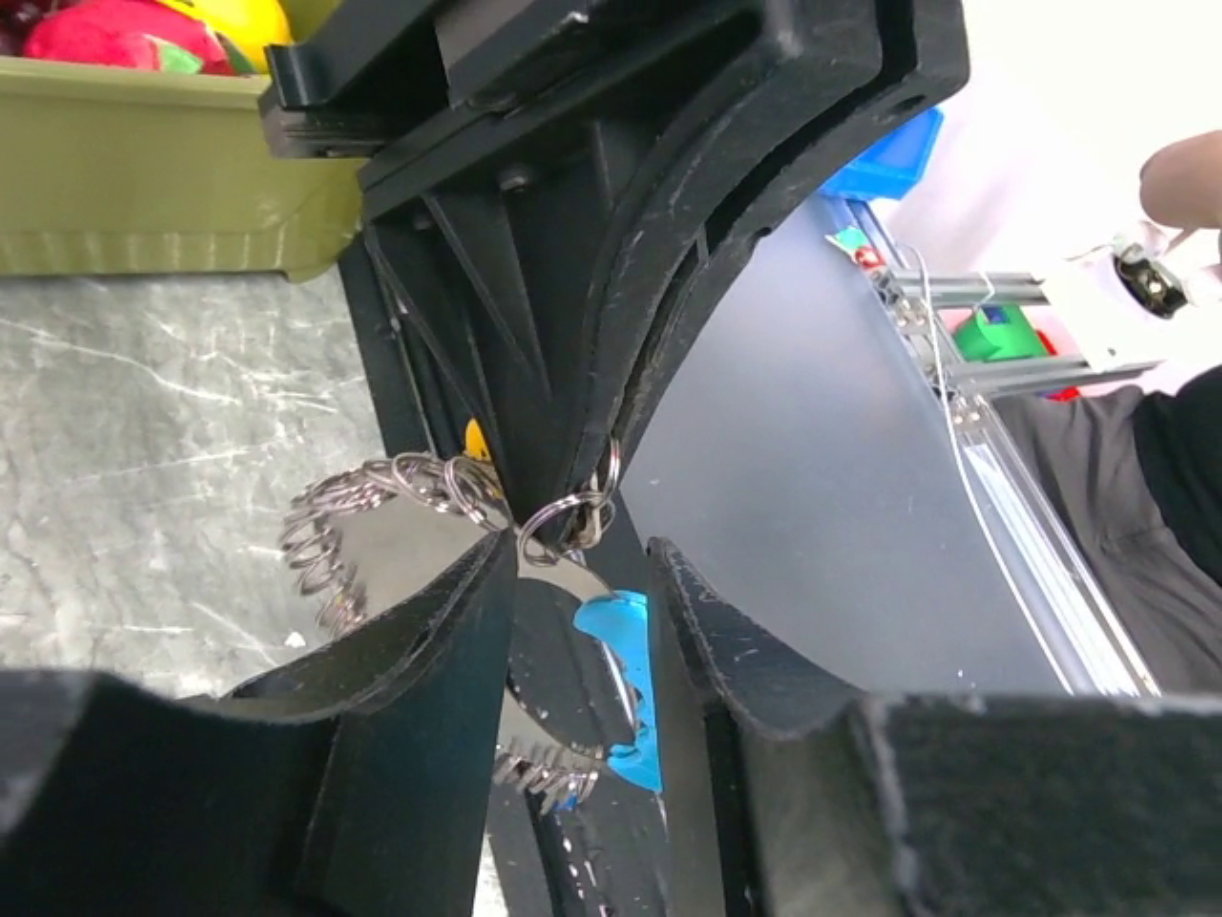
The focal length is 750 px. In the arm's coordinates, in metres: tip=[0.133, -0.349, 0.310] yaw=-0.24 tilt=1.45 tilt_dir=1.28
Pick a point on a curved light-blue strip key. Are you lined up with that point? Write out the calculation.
Curved light-blue strip key: pixel (613, 619)
Where the gripper would land, going straight down: (383, 776)
Offset right in the image ≈ 0.019 m
Offset up in the image ≈ -0.002 m
Image right, in the arm's axes = (cos(yaw), sin(yaw)) = (cos(-0.24), sin(-0.24)) = (0.971, -0.238)
Image up, in the arm's axes = (-sin(yaw), cos(yaw)) = (0.238, 0.971)
Move = offset right × image right + offset up × image up = 0.019 × (0.971, -0.238) + (-0.002) × (0.238, 0.971) = (0.018, -0.006) m
Target = tip + move = (0.133, -0.349) + (0.018, -0.006) = (0.151, -0.355) m
Distance to move = √(0.018² + (-0.006)²) = 0.019 m
Lined up (within 0.02 m)? 0.019 < 0.02, so yes
